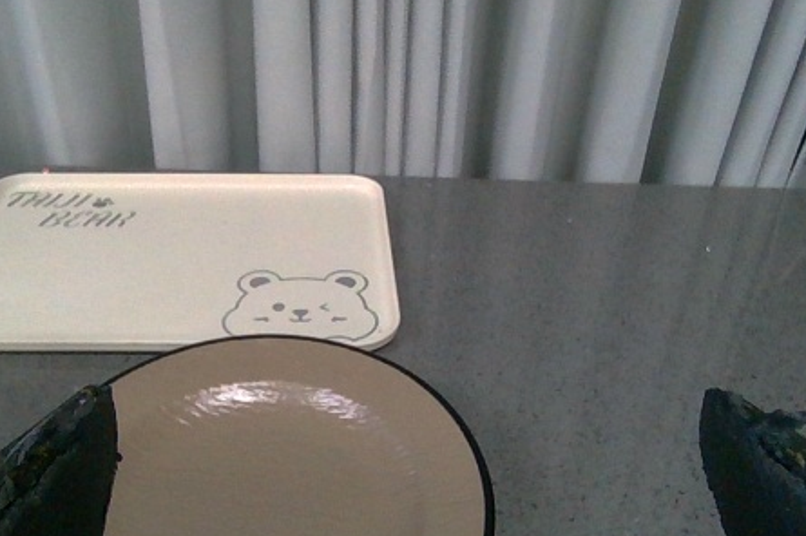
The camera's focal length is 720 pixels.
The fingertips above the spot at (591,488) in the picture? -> Yes.
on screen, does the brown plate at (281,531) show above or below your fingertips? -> Below.
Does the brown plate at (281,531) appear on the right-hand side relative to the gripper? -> No.
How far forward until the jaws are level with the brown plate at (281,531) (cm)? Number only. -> 16.0
